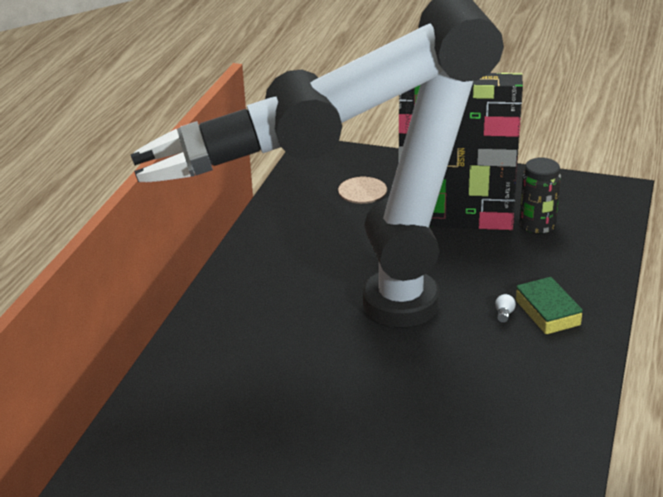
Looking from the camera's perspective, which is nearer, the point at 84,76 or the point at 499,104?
the point at 499,104

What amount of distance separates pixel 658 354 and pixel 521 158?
0.96 meters

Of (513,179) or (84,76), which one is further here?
(84,76)

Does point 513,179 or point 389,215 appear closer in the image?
point 389,215

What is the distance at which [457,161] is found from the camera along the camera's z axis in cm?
187.5

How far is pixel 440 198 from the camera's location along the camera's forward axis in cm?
192.0

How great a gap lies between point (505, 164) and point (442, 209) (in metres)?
0.14

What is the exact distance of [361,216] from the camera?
1.99 meters

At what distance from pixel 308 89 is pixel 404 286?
36.3 cm

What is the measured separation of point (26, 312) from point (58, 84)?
2.50m

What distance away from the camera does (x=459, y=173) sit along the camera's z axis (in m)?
1.89

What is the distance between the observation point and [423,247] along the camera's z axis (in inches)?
65.01

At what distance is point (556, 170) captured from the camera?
1.86 m

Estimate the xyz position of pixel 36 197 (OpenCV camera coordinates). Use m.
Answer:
(-0.867, -0.150, 3.276)

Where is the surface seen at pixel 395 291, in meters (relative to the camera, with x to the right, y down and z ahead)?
(0.099, 0.066, 1.709)

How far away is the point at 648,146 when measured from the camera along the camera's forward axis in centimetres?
342.1

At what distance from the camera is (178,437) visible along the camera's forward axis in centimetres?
153.2

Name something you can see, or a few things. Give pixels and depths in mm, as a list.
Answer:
- bulb [505,306]: 1717 mm
- sponge [549,305]: 1707 mm
